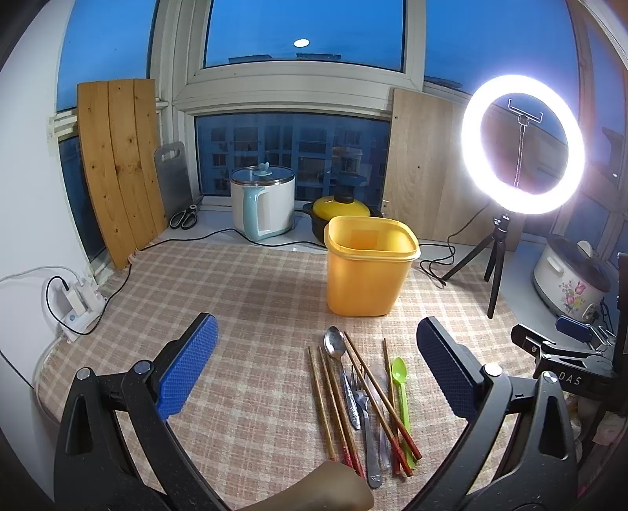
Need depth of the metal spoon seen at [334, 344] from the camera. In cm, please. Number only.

34

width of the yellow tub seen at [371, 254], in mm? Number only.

125

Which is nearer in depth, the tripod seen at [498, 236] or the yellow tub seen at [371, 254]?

yellow tub

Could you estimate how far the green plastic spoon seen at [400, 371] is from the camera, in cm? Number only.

30

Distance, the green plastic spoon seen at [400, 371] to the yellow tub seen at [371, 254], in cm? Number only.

18

